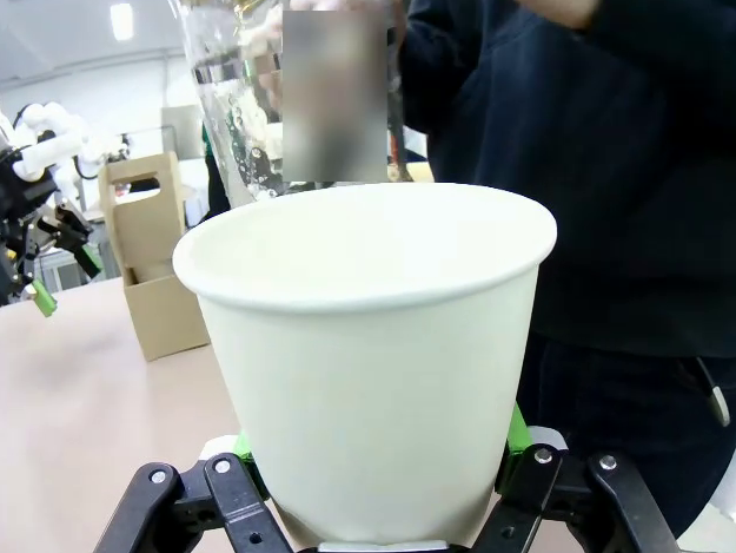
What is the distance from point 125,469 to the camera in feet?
0.90

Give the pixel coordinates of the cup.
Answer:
(377,372)

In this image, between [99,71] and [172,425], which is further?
[99,71]

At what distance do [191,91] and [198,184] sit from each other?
1.38 m

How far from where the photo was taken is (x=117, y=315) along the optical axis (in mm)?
576

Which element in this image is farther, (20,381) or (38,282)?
(20,381)

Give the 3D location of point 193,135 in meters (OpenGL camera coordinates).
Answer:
(-2.462, 2.014, -5.531)

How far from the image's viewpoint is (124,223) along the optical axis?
0.47 metres

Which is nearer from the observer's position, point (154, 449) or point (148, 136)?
point (154, 449)

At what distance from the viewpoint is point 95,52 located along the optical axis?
4153 mm

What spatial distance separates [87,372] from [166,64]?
6.15 meters

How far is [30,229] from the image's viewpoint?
1.124ft

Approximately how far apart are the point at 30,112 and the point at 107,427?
1.94m

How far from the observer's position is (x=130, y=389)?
38.3 centimetres

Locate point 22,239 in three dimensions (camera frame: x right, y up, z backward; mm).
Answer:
(-351, 40, -335)

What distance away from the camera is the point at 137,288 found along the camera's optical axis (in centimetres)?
42.2

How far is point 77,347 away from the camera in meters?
0.47

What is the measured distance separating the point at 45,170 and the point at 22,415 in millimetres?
257
